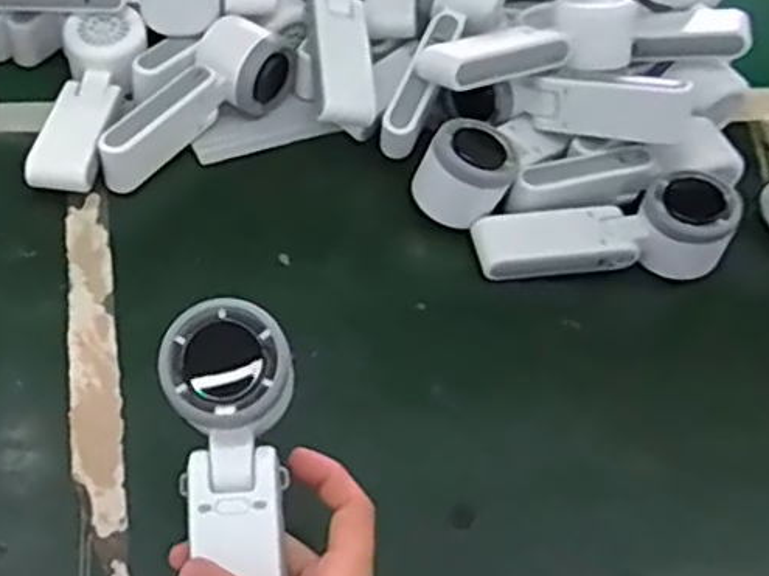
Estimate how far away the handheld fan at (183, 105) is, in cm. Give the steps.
Endpoints: (112, 192), (273, 34)
Actual size ≈ 15.7 cm
Apparent size = √((273 − 112)² + (192 − 34)²) = 226 px
Focal length ≈ 890 px
Distance = focal length × actual size ÷ apparent size = 890 × 15.7 ÷ 226 = 61.8 cm
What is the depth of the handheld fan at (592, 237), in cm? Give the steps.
Endpoints: (471, 227), (738, 227)
Actual size ≈ 17.7 cm
Apparent size = 738 − 471 = 267 px
Distance = focal length × actual size ÷ apparent size = 890 × 17.7 ÷ 267 = 59.0 cm
